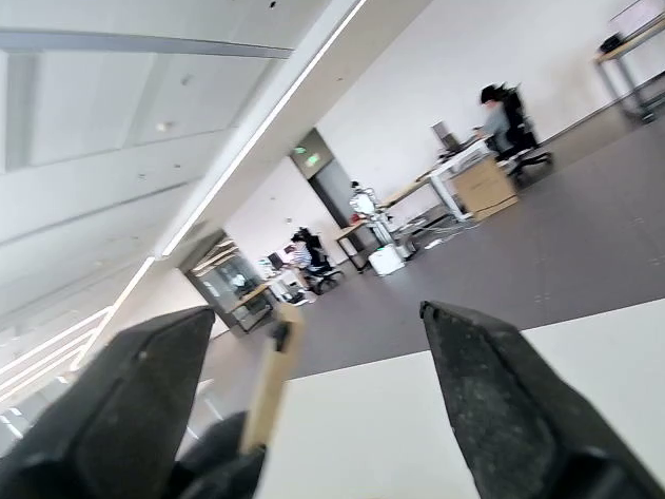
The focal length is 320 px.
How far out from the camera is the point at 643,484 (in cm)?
4.2

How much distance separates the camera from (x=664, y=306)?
1.100 feet

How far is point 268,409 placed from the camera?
0.170m

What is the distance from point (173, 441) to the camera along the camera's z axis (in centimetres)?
6.7

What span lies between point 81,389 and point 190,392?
0.092 ft

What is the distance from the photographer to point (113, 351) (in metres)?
0.060

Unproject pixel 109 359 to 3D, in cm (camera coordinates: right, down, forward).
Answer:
(-4.2, 2.1, 5.8)

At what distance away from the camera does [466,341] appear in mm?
74

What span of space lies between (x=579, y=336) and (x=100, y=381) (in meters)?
0.466

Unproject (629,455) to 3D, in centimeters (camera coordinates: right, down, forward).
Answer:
(4.4, 3.0, 4.4)

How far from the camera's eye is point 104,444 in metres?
0.046

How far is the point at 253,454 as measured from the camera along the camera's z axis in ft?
0.528

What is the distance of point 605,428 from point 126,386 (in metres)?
0.080

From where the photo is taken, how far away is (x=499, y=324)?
0.234 ft

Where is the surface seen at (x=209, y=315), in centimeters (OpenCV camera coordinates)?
(-3.5, 1.9, 8.9)

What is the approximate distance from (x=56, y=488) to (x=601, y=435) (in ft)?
0.267

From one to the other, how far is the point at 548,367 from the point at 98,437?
7.7 cm
